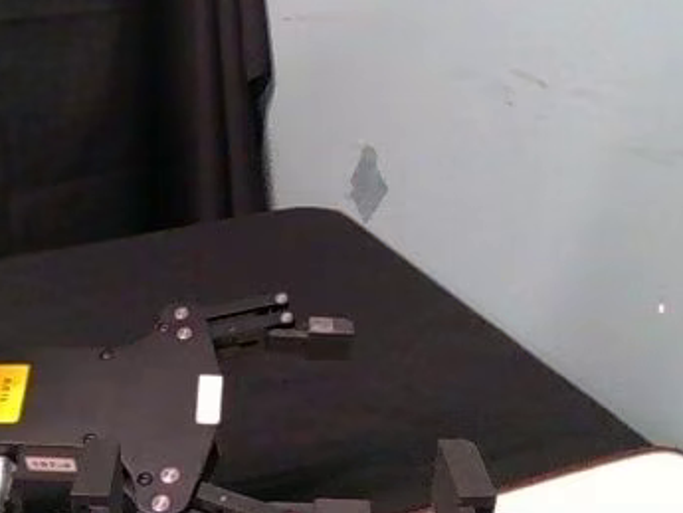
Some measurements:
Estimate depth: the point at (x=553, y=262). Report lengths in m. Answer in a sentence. The point at (x=553, y=262) sits 0.527 m from the camera.
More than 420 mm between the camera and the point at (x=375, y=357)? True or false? true
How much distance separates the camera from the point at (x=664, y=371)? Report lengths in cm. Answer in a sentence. The distance between the lens and the point at (x=664, y=371) is 46.3 cm.
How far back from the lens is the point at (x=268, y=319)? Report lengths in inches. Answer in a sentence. Seen from the camera, the point at (x=268, y=319) lies at a depth of 12.3 in.
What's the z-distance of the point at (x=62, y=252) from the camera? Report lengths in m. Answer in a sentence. The distance from the camera to the point at (x=62, y=252) is 0.692 m.
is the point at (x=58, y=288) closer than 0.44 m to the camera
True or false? false
